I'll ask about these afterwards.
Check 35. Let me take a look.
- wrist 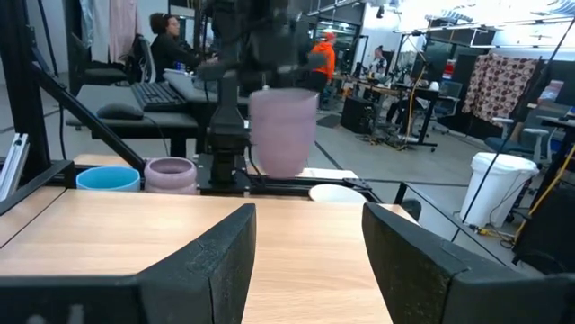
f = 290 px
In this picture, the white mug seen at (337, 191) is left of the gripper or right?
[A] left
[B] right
[B] right
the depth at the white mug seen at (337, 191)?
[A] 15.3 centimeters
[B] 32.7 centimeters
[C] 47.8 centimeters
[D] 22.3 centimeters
[C] 47.8 centimeters
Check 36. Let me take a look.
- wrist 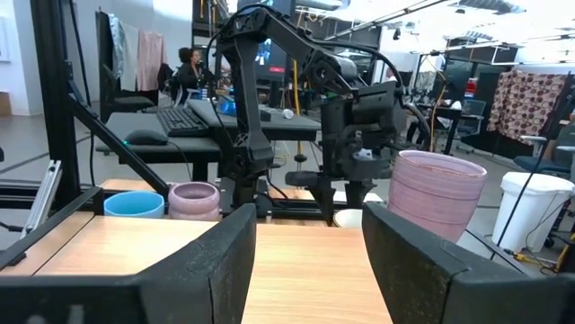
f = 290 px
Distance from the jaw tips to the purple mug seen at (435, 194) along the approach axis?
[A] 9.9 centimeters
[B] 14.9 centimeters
[B] 14.9 centimeters
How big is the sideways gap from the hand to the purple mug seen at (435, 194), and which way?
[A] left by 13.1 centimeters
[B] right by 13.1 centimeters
[B] right by 13.1 centimeters
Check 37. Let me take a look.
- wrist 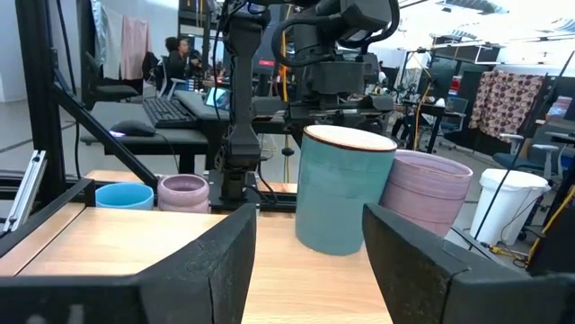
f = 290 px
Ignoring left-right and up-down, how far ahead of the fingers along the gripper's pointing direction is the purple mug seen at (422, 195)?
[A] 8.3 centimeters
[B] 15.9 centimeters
[B] 15.9 centimeters
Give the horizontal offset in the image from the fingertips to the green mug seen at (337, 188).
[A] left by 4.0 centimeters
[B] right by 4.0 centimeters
[B] right by 4.0 centimeters
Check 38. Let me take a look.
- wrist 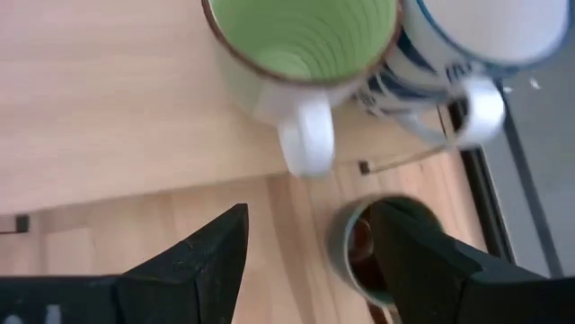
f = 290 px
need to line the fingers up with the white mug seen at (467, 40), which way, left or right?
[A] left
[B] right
[B] right
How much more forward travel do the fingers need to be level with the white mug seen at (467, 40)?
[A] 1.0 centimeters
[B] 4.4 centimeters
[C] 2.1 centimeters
[B] 4.4 centimeters
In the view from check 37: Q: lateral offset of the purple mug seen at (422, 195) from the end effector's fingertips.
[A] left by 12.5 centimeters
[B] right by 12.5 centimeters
[B] right by 12.5 centimeters
